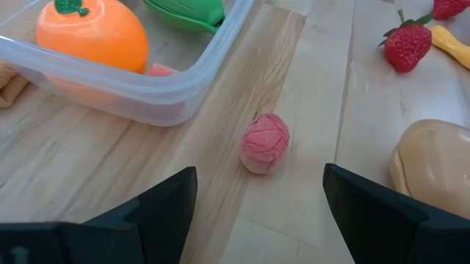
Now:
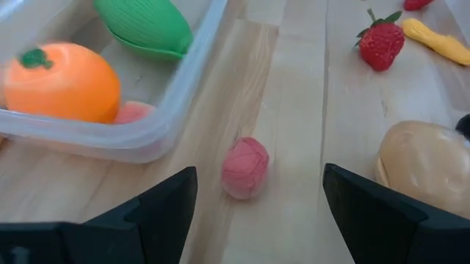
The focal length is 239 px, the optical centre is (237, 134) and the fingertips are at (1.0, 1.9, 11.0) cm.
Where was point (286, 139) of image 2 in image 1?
[305, 124]
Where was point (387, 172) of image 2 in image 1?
[404, 165]
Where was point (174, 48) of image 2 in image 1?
[204, 18]
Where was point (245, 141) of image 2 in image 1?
[268, 117]
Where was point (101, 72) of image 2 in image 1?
[134, 28]
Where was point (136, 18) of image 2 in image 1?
out of view
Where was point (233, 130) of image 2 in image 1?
[254, 108]
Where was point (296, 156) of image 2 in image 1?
[313, 142]
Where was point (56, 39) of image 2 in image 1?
out of view
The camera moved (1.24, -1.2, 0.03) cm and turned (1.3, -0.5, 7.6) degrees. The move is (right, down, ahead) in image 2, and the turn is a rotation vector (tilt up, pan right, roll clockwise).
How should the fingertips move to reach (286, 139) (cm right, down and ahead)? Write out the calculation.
In image 1: (305, 124)
Lens distortion: small
With the camera's turn undone = (305, 124) rotated by (-1.3, 0.5, -7.6) degrees = (306, 120)
Shift in x = 306 - 286 = 20 px
Pixels from centre = 306 - 237 = 69 px
Depth = (focal length × move right - pixels from centre × move ahead) / shift = (239 × 1.24 - 69 × 0.03) / 20 = (296.36 - 2.07) / 20 = 294.29 / 20 = 14.7 cm
Right of the camera = (x - centre x) × depth / focal length = (286 - 237) × 14.7 / 239 = 3.0 cm
Down from the camera = (y - centre y) × depth / focal length = (139 - 134) × 14.7 / 239 = 0.3 cm
From the fingertips = (right, down, depth) - fingertips = (3.0, 0.3, 14.7) - (1.0, 1.9, 11.0) = (2.0, -1.6, 3.7) cm
Between the fingers? no
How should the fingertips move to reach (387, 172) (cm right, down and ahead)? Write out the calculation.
In image 1: (404, 165)
Lens distortion: small
With the camera's turn undone = (404, 165) rotated by (-1.3, 0.5, -7.6) degrees = (411, 148)
Shift in x = 411 - 387 = 24 px
Pixels from centre = 411 - 237 = 174 px
Depth = (focal length × move right - pixels from centre × move ahead) / shift = (239 × 1.24 - 174 × 0.03) / 24 = (296.36 - 5.22) / 24 = 291.14 / 24 = 12.1 cm
Right of the camera = (x - centre x) × depth / focal length = (387 - 237) × 12.1 / 239 = 7.6 cm
Down from the camera = (y - centre y) × depth / focal length = (172 - 134) × 12.1 / 239 = 1.9 cm
From the fingertips = (right, down, depth) - fingertips = (7.6, 1.9, 12.1) - (1.0, 1.9, 11.0) = (6.6, 0.0, 1.1) cm
Between the fingers? no
